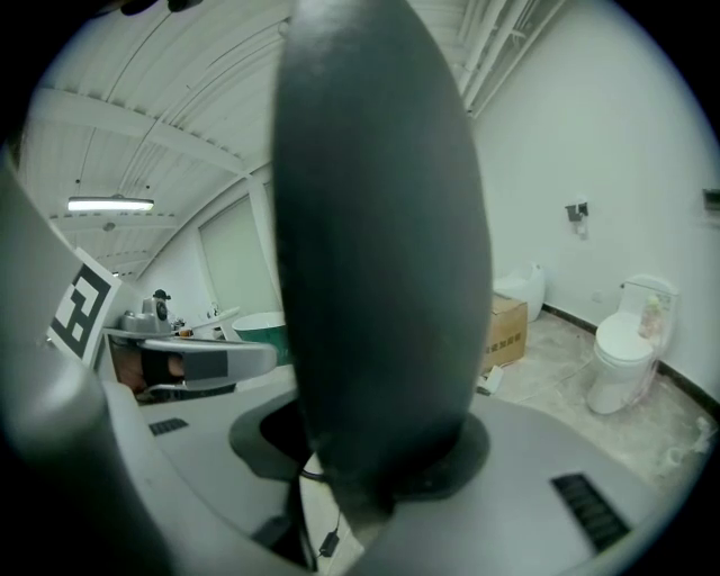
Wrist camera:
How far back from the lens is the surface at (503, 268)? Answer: 173.4 cm
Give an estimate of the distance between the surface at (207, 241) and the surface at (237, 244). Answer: 83.4 cm
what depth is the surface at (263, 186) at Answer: 216.5 cm
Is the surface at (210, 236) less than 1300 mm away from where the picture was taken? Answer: nope
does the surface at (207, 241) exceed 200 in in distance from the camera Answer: nope
